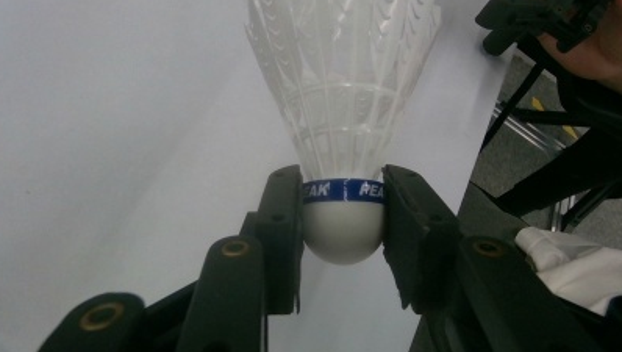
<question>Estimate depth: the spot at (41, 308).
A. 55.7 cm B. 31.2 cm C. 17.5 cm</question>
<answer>C</answer>
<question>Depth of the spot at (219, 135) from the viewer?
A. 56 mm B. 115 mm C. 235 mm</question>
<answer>C</answer>
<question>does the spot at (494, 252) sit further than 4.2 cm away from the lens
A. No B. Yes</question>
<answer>B</answer>
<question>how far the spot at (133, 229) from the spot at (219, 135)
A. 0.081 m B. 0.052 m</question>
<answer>A</answer>
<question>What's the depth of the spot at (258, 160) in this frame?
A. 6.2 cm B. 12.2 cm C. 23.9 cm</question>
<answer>C</answer>
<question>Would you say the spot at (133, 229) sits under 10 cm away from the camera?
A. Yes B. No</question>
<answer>B</answer>
